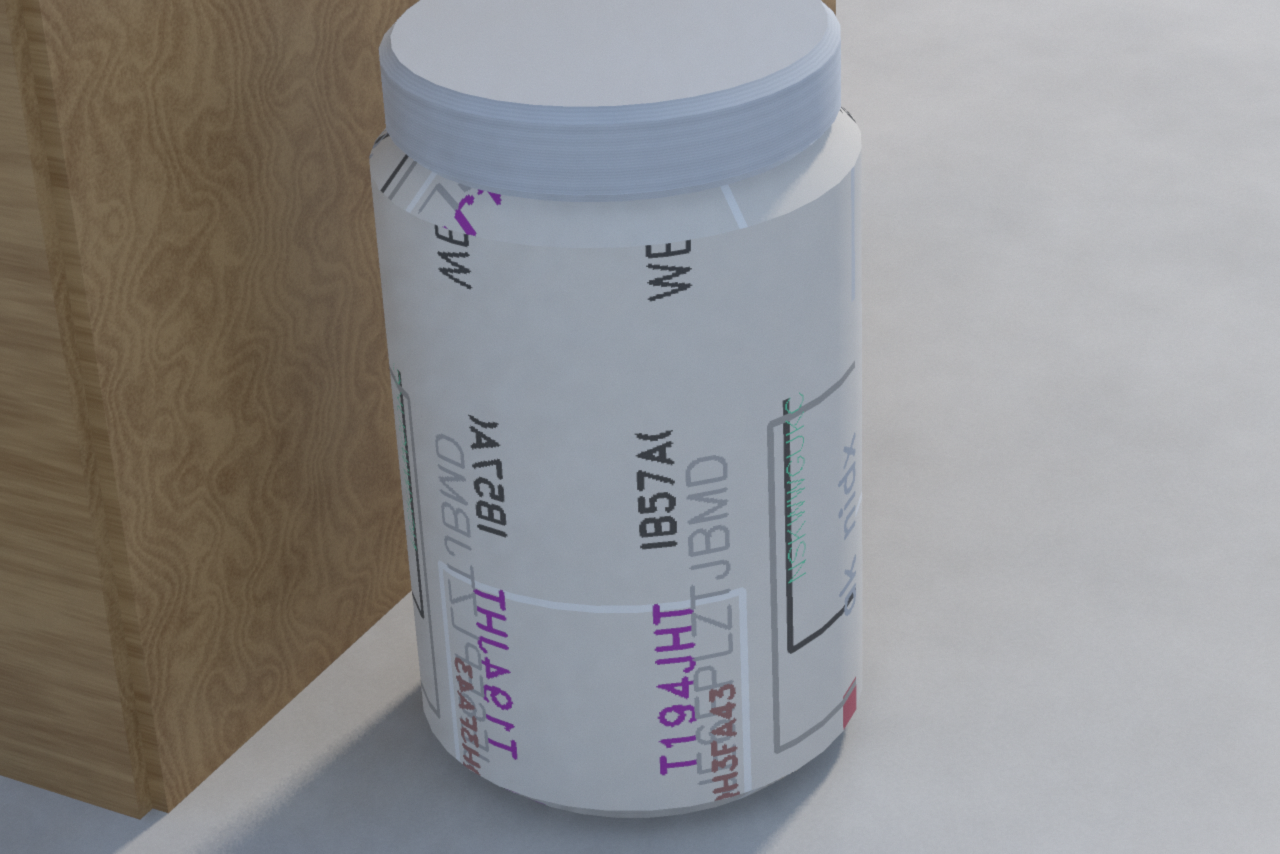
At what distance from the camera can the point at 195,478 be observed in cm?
43.4

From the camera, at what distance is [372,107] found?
46.1cm

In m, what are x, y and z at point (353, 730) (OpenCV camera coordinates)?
(-0.051, 0.054, 0.466)

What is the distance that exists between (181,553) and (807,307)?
0.114 metres

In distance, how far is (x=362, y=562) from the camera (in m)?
0.487

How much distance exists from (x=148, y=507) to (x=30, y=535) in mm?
20

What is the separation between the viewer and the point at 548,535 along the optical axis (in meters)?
0.409

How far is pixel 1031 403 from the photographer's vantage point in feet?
1.841

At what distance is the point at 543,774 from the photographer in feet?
1.419

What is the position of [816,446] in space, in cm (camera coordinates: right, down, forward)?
(2.8, 0.3, 41.5)

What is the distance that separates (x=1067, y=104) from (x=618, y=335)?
13.67 inches

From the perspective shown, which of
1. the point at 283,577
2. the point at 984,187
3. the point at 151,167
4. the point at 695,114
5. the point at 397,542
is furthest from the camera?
the point at 984,187

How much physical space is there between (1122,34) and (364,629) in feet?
1.165

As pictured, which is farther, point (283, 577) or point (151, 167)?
point (283, 577)

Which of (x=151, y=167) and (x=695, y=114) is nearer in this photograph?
(x=695, y=114)

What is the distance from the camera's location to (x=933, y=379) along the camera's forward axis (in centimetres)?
57.3

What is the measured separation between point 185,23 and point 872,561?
0.579 ft

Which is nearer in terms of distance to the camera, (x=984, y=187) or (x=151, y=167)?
(x=151, y=167)

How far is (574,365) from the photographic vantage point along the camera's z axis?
0.393 meters

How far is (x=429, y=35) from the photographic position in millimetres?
407

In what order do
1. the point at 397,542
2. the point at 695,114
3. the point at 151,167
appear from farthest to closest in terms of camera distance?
the point at 397,542 → the point at 151,167 → the point at 695,114

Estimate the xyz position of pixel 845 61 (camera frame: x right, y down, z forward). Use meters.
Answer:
(0.058, -0.103, 0.743)

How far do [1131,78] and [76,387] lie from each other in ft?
1.299
